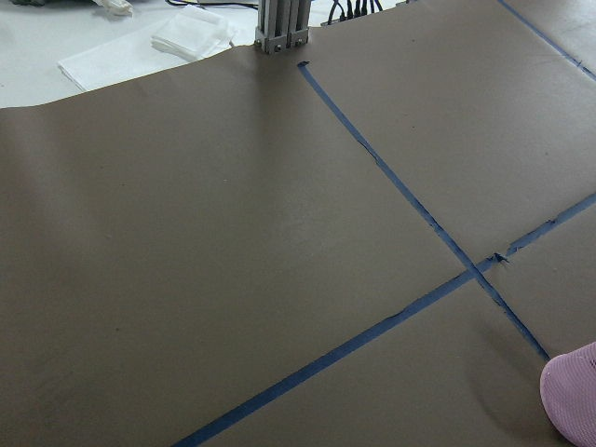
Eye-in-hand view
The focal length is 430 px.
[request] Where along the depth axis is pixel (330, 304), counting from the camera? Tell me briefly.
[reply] Approximately 40 centimetres.
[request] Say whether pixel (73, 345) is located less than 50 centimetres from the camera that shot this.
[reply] yes
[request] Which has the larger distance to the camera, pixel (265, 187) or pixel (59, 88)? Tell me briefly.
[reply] Pixel (59, 88) is further away.
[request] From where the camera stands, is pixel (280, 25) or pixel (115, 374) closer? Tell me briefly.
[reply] Going with pixel (115, 374).
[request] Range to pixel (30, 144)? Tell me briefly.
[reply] The depth is 46 centimetres.
